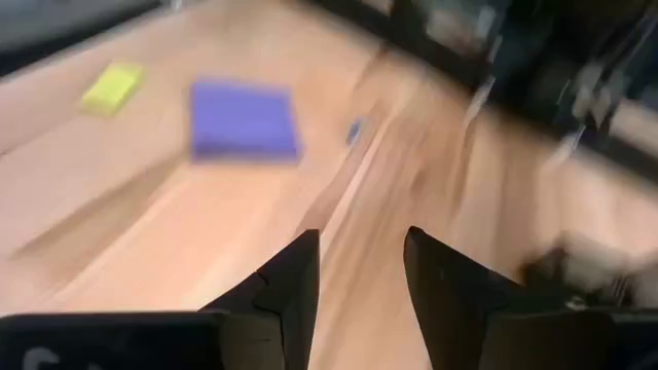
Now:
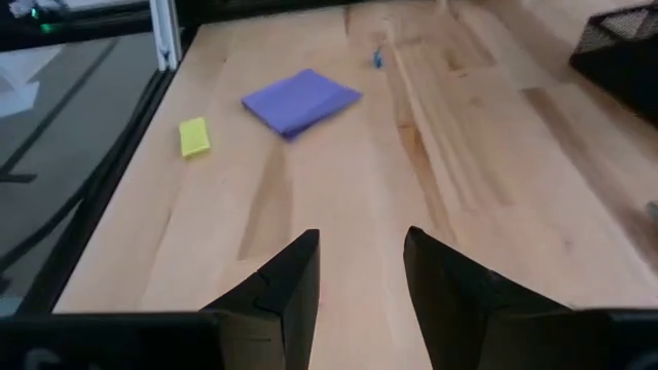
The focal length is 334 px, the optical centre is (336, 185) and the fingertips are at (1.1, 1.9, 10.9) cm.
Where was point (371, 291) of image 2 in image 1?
out of view
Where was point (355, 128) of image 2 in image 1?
[264, 191]
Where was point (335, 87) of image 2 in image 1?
[288, 132]
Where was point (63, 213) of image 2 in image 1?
out of view
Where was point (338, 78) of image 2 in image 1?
[303, 123]
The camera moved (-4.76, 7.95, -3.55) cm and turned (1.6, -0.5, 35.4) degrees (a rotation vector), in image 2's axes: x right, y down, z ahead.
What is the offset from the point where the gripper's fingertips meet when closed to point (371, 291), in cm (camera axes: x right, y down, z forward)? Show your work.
In image 1: out of view, so can't triangulate
Estimated depth ≈ 17.0 cm
Right of the camera = (x - centre x) × depth / focal length = (371 - 336) × 17.0 / 334 = 1.8 cm
Down from the camera = (y - centre y) × depth / focal length = (291 - 185) × 17.0 / 334 = 5.4 cm
Offset = (right, down, depth) - fingertips = (1.8, 5.4, 17.0) - (1.1, 1.9, 10.9) = (0.7, 3.5, 6.1) cm
Between the fingers? no
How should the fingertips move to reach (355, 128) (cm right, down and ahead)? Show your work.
In image 1: (264, 191)
Lens distortion: small
Without the rotation = (264, 191) rotated by (-1.6, 0.5, -35.4) degrees = (286, 240)
Parallax in y = 240 - 128 = 112 px
Pixels from centre = 240 - 185 = 55 px
Depth = (focal length × move down - pixels from centre × move ahead) / parallax = (334 × 7.95 - 55 × (-3.55)) / 112 = (2655.3 - (-195.25)) / 112 = 2850.55 / 112 = 25.5 cm
Right of the camera = (x - centre x) × depth / focal length = (355 - 336) × 25.5 / 334 = 1.5 cm
Down from the camera = (y - centre y) × depth / focal length = (128 - 185) × 25.5 / 334 = -4.4 cm
Offset = (right, down, depth) - fingertips = (1.5, -4.4, 25.5) - (1.1, 1.9, 10.9) = (0.4, -6.3, 14.6) cm
Between the fingers? no
